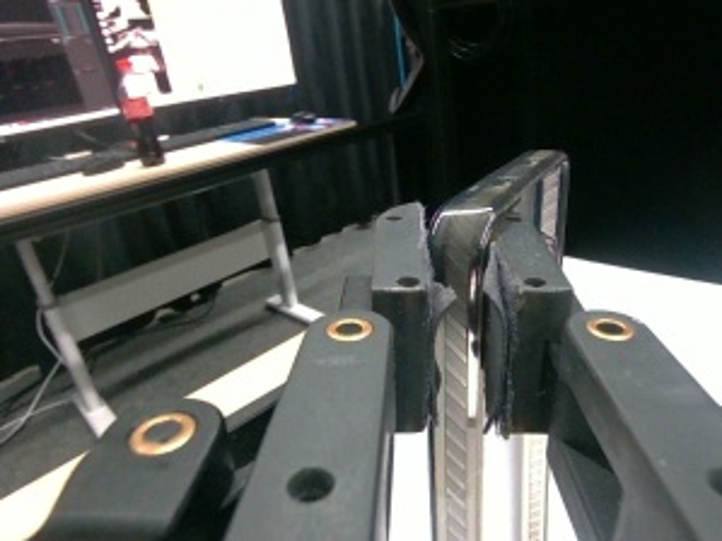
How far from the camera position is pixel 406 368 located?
86 mm

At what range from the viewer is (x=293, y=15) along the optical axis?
2.293m

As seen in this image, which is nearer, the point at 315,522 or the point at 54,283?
the point at 315,522

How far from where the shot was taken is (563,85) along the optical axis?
4.128 feet

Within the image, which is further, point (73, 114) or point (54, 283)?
point (54, 283)

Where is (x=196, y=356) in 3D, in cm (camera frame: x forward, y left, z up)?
(191.9, 57.4, -30.4)

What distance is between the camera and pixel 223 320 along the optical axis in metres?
2.147

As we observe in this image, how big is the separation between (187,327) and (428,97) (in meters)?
1.295

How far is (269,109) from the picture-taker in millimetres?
2306

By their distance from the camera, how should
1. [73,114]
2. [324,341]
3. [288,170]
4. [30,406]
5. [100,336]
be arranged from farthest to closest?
[288,170] → [100,336] → [30,406] → [73,114] → [324,341]

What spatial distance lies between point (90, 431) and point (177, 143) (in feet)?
2.936

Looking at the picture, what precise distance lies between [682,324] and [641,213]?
799mm

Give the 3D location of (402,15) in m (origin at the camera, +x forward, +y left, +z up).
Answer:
(1.488, -0.120, 0.728)

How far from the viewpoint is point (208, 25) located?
1679 millimetres

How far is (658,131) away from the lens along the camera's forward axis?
109.4cm

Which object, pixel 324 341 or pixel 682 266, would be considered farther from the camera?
pixel 682 266

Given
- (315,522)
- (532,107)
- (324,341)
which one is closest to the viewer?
(315,522)

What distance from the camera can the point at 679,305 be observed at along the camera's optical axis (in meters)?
0.529

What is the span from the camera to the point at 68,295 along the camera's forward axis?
1.665 m

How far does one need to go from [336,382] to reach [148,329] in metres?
2.264

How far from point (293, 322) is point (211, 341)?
30.4 cm

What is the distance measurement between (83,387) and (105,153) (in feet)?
2.283

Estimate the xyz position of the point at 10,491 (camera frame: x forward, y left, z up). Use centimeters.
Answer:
(146.3, 91.1, -57.9)
